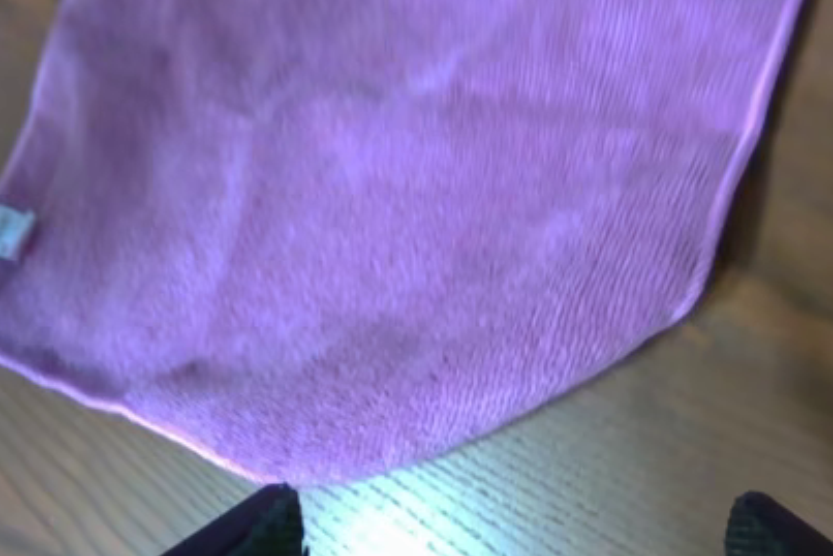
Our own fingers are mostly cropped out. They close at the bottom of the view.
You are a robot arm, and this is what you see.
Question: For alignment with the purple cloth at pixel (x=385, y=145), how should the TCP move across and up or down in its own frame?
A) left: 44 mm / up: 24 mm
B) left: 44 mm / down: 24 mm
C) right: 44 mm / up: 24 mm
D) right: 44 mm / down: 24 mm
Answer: A

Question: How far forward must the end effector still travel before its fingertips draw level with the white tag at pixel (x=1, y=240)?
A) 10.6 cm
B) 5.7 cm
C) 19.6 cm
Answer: C

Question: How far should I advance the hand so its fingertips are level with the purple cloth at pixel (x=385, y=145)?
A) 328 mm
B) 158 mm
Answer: B

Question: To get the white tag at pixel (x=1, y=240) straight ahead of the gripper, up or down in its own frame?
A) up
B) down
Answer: B

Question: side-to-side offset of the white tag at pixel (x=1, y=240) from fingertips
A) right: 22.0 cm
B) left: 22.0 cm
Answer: B

